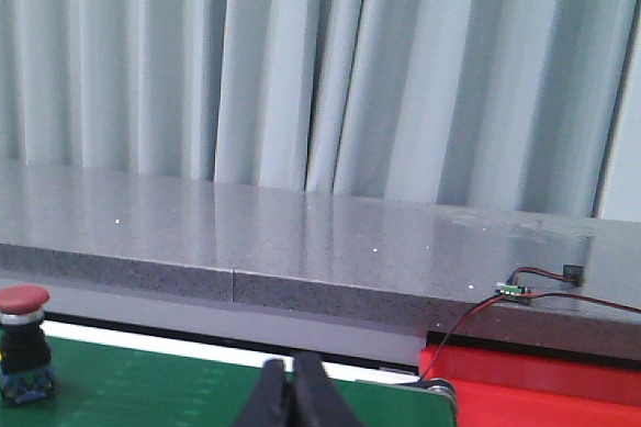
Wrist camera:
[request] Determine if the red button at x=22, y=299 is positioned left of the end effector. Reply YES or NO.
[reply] YES
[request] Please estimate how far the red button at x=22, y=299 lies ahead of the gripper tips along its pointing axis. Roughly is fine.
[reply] 23 cm
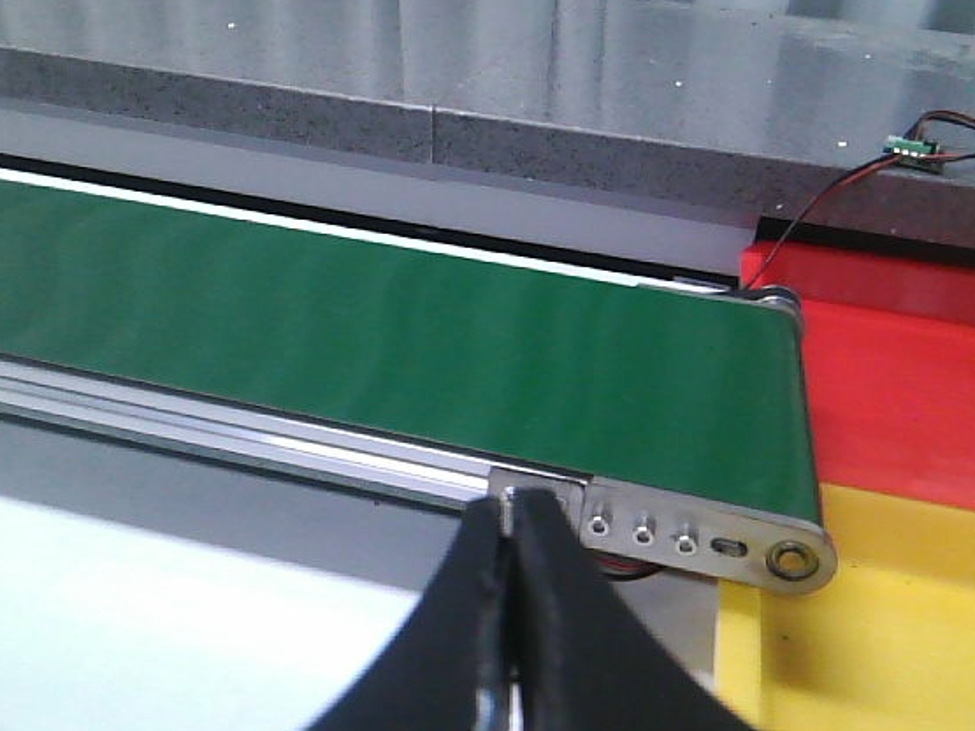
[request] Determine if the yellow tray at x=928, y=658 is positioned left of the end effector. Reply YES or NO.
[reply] NO
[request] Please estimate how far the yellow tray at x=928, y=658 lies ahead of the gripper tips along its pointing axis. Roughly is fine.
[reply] 16 cm
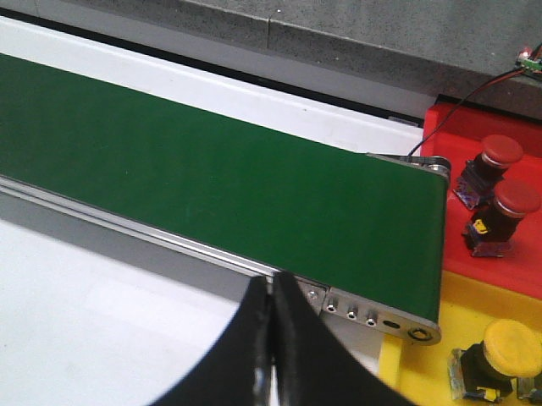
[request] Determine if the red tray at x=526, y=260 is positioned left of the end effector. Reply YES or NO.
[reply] NO
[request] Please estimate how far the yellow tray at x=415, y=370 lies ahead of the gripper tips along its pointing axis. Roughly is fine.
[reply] 16 cm
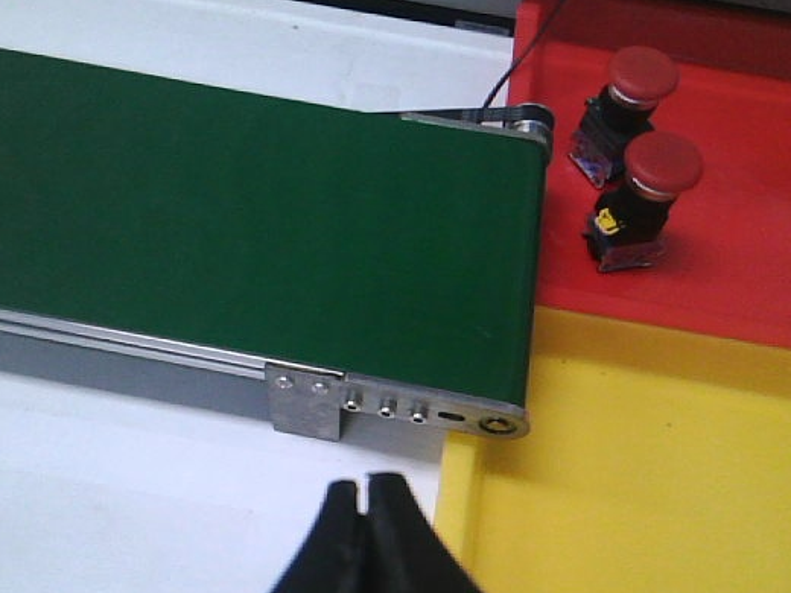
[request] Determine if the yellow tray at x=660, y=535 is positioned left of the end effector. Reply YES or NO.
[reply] NO
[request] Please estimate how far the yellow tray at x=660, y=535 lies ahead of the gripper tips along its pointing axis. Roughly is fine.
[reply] 20 cm
